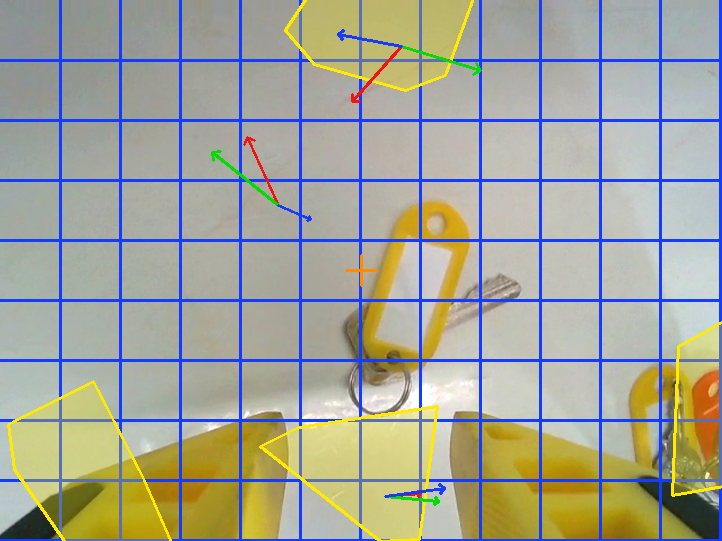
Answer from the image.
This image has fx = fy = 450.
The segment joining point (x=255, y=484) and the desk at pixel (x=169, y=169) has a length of 7.7 cm.
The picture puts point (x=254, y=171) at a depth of 11.3 cm.
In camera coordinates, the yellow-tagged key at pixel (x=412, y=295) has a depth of 12.5 cm.
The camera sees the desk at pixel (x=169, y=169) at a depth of 11.0 cm.
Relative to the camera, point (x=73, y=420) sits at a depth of 11.4 cm.
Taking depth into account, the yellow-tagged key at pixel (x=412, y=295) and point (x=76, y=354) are 8.9 cm apart.
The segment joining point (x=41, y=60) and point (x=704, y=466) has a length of 23.0 cm.
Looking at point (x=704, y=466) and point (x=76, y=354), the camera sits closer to point (x=76, y=354).
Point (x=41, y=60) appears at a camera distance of 10.1 cm.
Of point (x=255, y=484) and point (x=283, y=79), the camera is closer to point (x=255, y=484).
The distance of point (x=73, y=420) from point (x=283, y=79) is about 10.3 cm.
